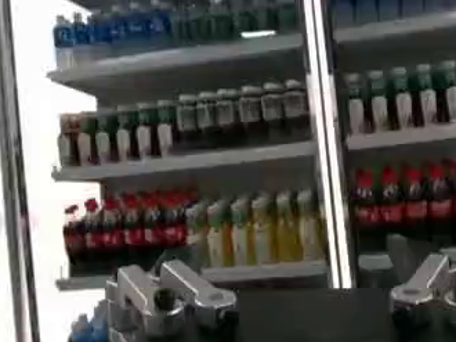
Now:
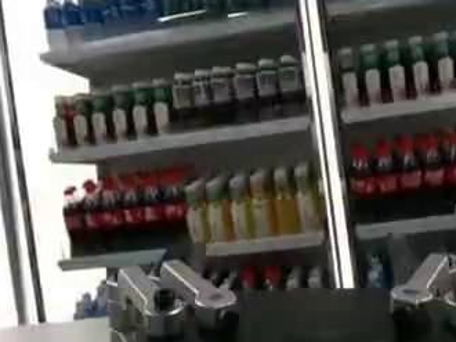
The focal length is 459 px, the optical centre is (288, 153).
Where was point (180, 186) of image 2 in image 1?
[181, 208]
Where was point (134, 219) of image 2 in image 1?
[134, 241]
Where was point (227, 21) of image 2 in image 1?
[234, 44]
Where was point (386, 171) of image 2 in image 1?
[391, 199]
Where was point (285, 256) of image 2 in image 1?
[285, 283]
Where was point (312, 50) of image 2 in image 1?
[319, 75]
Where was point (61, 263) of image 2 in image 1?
[59, 283]
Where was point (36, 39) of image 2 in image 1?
[46, 58]
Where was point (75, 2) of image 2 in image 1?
[84, 21]
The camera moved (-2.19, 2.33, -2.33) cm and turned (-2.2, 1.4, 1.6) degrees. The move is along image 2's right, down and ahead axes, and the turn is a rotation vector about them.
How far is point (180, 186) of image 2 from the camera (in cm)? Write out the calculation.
In image 1: (181, 208)
Lens distortion: small
With the camera's turn undone = (181, 208) rotated by (2.2, -1.4, -1.6) degrees = (171, 194)
Disparity in x = 171 − 180 = -9 px, too small to triangulate
Depth ≈ 150.7 cm
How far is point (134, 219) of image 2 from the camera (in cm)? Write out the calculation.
In image 1: (134, 241)
Lens distortion: small
With the camera's turn undone = (134, 241) rotated by (2.2, -1.4, -1.6) degrees = (125, 228)
Disparity in x = 125 − 134 = -9 px, too small to triangulate
Depth ≈ 149.0 cm
